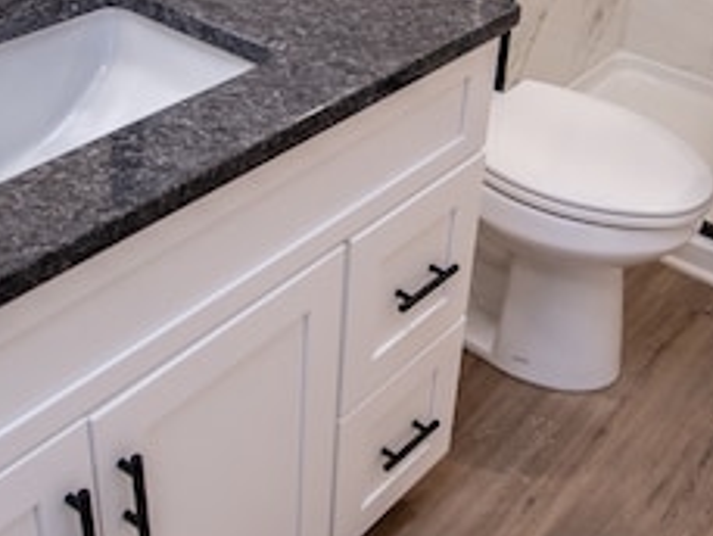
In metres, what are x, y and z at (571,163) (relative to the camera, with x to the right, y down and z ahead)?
(0.39, -0.19, 1.95)

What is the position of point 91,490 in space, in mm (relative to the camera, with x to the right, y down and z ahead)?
(-254, 217, 1108)

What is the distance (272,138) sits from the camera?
1.09 meters

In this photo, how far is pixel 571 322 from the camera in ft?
6.74

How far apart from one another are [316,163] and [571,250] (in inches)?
30.3

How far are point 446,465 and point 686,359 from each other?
60 centimetres

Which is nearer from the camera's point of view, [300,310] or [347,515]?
[300,310]

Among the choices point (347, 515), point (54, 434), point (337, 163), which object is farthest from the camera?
point (347, 515)

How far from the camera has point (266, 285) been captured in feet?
3.99

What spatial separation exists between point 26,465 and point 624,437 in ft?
4.19

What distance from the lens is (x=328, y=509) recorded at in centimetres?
156

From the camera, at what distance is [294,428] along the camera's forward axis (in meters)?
1.39

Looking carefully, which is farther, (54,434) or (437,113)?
(437,113)

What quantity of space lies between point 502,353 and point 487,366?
0.15 ft

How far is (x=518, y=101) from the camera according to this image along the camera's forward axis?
6.89 ft

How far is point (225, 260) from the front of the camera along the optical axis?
1.15 meters

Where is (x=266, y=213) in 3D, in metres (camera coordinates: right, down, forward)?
(-0.09, -0.06, 1.17)

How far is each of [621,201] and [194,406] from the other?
36.6 inches

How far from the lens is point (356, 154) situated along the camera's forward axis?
1.26 meters

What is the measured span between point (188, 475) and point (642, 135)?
1.16m

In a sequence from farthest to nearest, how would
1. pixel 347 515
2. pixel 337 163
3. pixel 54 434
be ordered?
pixel 347 515 > pixel 337 163 > pixel 54 434

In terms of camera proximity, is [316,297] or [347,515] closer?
[316,297]

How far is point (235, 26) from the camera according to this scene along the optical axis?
4.27 feet
